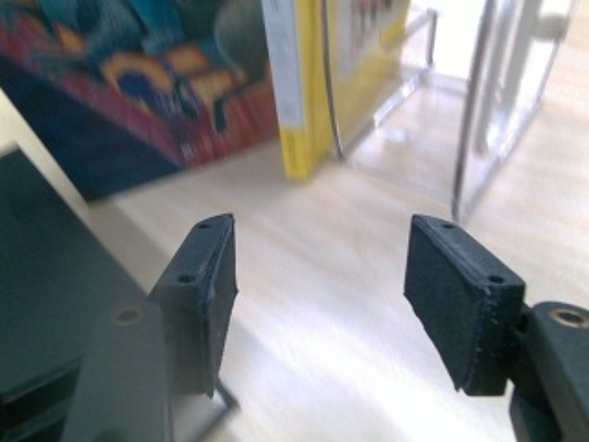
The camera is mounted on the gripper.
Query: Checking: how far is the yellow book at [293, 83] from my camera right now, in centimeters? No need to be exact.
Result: 20 centimeters
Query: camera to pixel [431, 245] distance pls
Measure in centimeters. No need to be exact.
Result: 9 centimeters
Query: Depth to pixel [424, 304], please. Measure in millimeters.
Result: 95 millimeters
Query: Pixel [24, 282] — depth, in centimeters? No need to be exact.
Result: 21 centimeters
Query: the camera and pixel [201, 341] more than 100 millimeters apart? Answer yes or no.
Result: no
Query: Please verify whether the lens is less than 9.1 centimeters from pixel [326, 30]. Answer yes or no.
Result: no
